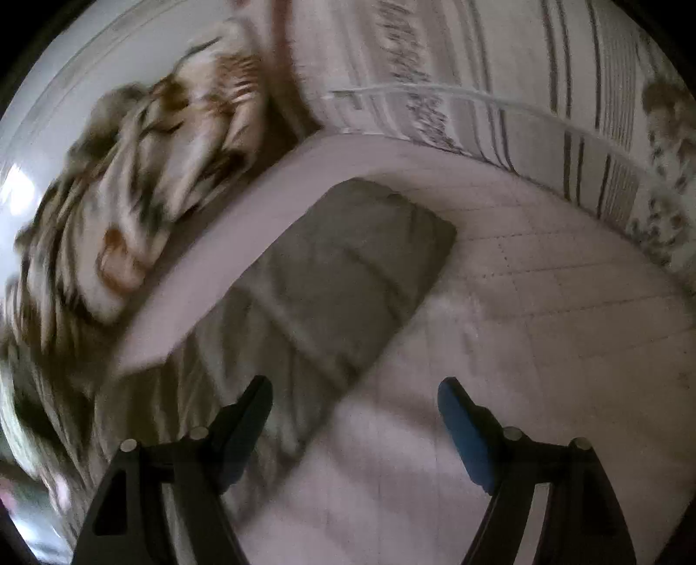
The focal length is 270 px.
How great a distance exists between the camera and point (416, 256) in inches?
7.06

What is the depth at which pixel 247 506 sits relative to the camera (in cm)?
13.8

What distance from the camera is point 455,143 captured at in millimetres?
238

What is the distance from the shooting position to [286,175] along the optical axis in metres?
0.36

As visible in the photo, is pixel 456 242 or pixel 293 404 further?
pixel 456 242

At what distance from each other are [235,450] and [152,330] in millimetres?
344

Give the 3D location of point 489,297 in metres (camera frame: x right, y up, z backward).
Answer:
(0.092, 0.005, -0.163)

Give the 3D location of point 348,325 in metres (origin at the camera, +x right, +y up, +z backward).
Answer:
(-0.002, -0.013, -0.173)

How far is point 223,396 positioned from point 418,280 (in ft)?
0.51

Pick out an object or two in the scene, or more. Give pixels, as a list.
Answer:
- striped cloth (478, 65)

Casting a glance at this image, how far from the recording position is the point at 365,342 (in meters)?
0.17

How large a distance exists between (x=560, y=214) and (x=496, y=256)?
0.08 meters

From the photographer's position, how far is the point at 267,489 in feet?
0.48

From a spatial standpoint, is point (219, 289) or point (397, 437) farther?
point (219, 289)

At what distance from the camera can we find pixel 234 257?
0.969 ft

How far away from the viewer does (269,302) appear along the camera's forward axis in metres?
0.20

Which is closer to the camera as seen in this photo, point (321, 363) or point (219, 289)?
point (321, 363)

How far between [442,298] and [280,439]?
0.14 metres
